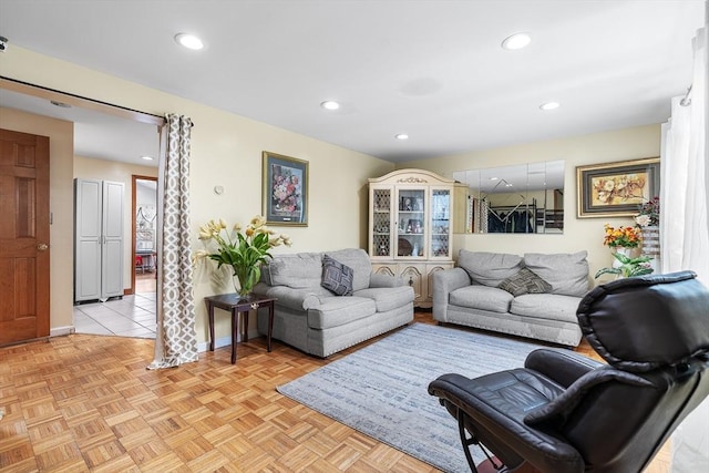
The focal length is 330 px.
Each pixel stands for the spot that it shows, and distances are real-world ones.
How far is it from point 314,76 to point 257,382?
7.72 ft

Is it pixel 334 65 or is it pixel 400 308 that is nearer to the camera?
pixel 334 65

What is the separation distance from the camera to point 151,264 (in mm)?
8758

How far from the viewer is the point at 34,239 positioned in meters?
3.35

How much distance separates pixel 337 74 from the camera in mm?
2465

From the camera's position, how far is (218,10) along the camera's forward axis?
1.76 metres

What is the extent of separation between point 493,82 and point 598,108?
1289 millimetres

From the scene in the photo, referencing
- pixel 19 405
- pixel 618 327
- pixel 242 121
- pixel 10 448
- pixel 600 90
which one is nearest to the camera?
pixel 618 327

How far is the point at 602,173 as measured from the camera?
12.3ft

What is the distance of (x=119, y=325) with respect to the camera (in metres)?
4.00

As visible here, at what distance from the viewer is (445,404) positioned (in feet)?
4.54

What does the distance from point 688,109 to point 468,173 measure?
8.86ft

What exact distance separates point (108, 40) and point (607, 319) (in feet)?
9.51

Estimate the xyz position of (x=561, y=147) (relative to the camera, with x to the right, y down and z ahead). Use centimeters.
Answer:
(252, -108, 402)

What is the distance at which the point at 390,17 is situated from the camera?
70.6 inches

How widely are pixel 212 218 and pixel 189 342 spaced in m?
1.14

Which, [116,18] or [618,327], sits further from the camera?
[116,18]

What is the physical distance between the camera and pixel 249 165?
3.50 meters

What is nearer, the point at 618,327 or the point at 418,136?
the point at 618,327

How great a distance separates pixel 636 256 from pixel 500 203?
1567 millimetres

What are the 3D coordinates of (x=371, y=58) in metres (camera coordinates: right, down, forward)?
(0.12, -1.20, 2.22)

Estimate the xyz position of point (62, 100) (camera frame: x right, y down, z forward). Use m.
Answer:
(-2.07, -0.97, 2.34)

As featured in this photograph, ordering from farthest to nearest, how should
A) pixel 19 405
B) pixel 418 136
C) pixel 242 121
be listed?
1. pixel 418 136
2. pixel 242 121
3. pixel 19 405
